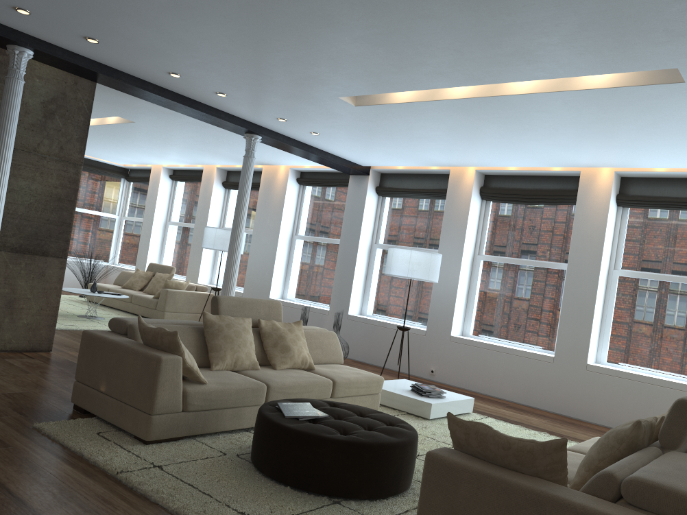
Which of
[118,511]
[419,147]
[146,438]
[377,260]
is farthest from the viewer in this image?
[377,260]

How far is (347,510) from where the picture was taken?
3.29 m

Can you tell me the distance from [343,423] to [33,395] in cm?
254

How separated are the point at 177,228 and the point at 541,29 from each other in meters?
10.5

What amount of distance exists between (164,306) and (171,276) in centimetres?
111

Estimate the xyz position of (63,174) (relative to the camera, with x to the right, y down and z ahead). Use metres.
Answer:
(-2.91, -0.86, 6.32)

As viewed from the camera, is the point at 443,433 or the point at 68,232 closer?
the point at 443,433

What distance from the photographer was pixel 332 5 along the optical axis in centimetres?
396

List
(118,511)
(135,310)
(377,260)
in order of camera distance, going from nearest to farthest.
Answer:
(118,511) < (377,260) < (135,310)

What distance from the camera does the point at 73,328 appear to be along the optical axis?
321 inches

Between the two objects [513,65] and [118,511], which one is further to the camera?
[513,65]

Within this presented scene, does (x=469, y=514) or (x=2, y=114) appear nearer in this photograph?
(x=469, y=514)

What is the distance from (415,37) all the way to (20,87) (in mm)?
3767

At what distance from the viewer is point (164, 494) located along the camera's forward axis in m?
3.12

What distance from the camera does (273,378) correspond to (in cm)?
480

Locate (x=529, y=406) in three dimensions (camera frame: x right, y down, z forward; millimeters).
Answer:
(2330, 1863, 7617)

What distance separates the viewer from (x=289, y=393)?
4.79m

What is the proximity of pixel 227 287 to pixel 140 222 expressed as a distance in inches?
281

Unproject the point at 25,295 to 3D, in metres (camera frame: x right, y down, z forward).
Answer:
(-3.22, 0.38, 6.15)

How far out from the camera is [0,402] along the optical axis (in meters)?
4.35

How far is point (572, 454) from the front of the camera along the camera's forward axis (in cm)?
380

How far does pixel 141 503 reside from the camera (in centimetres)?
302

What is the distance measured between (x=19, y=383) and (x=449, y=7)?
434 centimetres
